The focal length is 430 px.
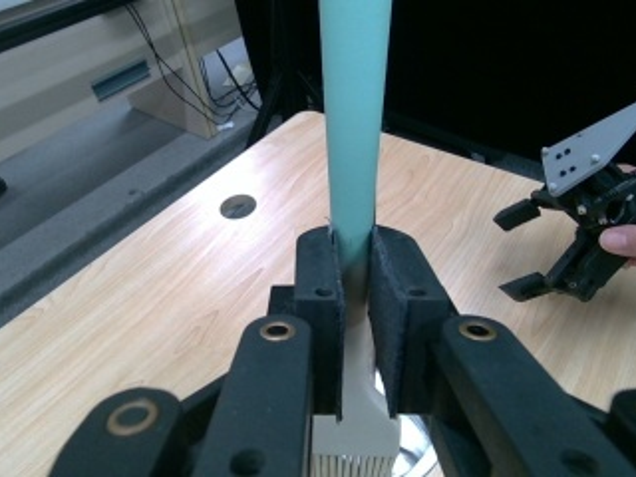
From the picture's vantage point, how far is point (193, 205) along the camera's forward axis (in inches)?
23.04

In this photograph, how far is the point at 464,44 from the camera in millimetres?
1102

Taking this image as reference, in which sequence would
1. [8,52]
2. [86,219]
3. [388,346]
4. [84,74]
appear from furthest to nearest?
[86,219]
[84,74]
[8,52]
[388,346]

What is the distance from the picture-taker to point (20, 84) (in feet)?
3.937

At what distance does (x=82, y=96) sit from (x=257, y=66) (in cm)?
58.6

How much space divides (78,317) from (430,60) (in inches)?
43.07

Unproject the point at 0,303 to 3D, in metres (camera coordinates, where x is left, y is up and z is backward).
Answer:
(0.963, -0.196, -1.277)

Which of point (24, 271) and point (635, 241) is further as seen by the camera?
point (24, 271)

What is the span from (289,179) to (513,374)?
560 millimetres

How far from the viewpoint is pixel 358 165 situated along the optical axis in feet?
0.289

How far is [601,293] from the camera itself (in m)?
0.437

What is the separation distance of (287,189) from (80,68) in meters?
1.097

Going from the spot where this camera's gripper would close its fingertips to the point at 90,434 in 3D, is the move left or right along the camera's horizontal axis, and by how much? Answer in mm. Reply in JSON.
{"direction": "left", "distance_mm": 35}

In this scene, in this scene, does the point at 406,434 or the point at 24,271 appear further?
the point at 24,271

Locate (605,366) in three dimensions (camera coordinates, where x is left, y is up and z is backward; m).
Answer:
(-0.253, -0.113, -0.384)

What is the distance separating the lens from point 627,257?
342 mm

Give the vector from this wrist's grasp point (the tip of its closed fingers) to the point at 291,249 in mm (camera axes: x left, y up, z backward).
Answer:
(39, -5, -401)

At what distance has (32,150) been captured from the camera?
1885mm

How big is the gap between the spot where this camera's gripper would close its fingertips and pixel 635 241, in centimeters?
30.7

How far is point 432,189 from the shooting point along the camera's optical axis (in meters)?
0.569

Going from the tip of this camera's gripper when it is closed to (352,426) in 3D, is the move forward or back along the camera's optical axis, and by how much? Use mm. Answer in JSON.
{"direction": "forward", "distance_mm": 21}

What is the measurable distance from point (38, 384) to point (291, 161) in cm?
41.3

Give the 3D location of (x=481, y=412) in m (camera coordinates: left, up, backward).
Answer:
(-0.022, -0.023, -0.057)

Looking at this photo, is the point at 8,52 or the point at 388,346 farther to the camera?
the point at 8,52

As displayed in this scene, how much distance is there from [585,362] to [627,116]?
213mm

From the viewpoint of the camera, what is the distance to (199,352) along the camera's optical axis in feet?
1.393

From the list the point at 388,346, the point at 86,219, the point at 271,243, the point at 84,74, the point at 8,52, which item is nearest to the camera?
the point at 388,346
